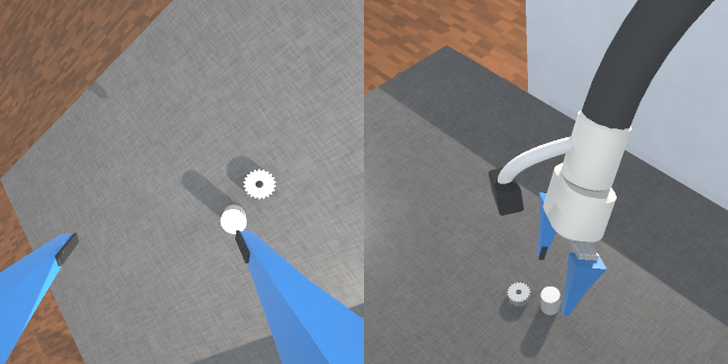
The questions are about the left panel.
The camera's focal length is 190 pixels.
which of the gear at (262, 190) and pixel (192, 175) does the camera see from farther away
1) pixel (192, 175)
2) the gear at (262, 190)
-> 1) pixel (192, 175)
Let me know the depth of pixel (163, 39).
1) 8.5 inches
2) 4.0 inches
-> 1) 8.5 inches
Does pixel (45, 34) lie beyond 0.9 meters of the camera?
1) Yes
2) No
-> 1) Yes
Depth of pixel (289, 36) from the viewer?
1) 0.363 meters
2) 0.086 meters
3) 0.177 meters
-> 3) 0.177 meters
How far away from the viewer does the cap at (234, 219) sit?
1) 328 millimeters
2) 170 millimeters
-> 2) 170 millimeters
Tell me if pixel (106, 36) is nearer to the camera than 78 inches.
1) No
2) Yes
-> 2) Yes
